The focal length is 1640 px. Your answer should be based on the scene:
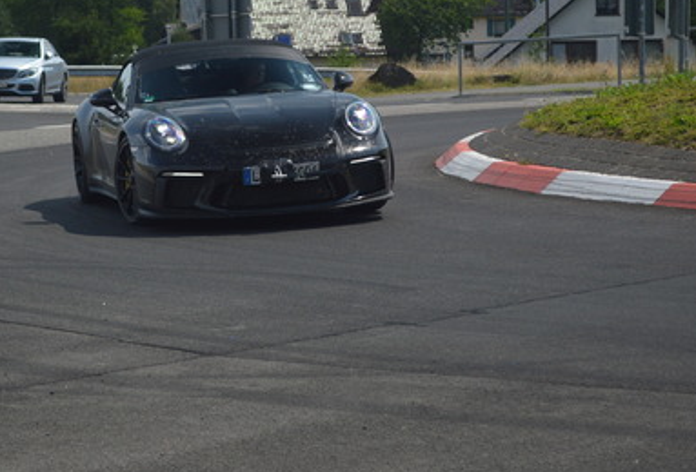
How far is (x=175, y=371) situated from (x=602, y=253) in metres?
3.90

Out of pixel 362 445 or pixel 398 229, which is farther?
pixel 398 229

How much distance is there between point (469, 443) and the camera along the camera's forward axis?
5223 millimetres

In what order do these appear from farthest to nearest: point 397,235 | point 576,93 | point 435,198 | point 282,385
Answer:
1. point 576,93
2. point 435,198
3. point 397,235
4. point 282,385

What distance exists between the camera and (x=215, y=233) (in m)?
11.6

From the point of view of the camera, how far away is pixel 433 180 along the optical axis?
14.8 m

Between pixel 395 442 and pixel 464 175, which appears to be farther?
pixel 464 175

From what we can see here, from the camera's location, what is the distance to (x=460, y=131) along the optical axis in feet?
68.9

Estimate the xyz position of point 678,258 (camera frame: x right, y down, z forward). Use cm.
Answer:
(188, 13, 942)

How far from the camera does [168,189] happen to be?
11.6 m

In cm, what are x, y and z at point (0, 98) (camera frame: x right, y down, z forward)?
(-842, -333, 3937)

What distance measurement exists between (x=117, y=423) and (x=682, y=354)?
233cm

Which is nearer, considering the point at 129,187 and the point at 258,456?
the point at 258,456

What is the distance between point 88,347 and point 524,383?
2107 mm

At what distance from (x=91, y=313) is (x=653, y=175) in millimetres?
6055

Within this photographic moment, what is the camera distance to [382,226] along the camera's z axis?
1161 centimetres

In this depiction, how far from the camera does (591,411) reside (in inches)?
222

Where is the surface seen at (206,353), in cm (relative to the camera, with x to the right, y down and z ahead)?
(-60, 50, 697)

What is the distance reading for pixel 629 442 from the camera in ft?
17.0

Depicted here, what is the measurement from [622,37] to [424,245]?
72.0ft

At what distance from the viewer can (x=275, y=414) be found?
5717mm

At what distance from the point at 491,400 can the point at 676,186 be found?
680 cm

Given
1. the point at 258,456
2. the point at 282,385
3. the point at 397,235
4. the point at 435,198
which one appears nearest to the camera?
the point at 258,456
